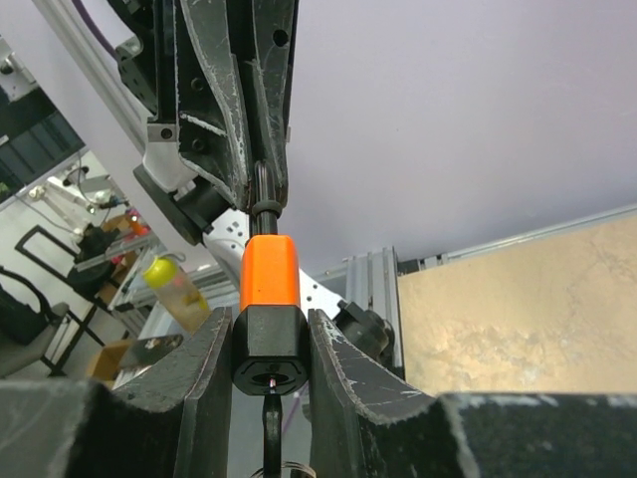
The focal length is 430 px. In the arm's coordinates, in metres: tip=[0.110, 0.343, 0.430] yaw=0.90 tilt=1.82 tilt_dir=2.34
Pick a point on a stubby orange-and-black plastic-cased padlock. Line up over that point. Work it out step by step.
Stubby orange-and-black plastic-cased padlock: at (272, 353)
Going straight down, the gripper lands at: (273, 321)
Error right in the image: about 0.006 m
Error up in the image: about -0.028 m
Image right, in the arm's axes = (cos(yaw), sin(yaw)) = (cos(0.90), sin(0.90)) = (0.622, 0.783)
Image up, in the arm's axes = (-sin(yaw), cos(yaw)) = (-0.783, 0.622)
Move = error right * image right + error up * image up = 0.006 * (0.622, 0.783) + (-0.028) * (-0.783, 0.622) = (0.026, -0.013) m
New position = tip + move = (0.110, 0.343) + (0.026, -0.013) = (0.136, 0.330) m
Distance to move = sqrt(0.026^2 + (-0.013)^2) = 0.029 m
Lined up before the move (within 0.02 m)? 0.029 >= 0.02, so no
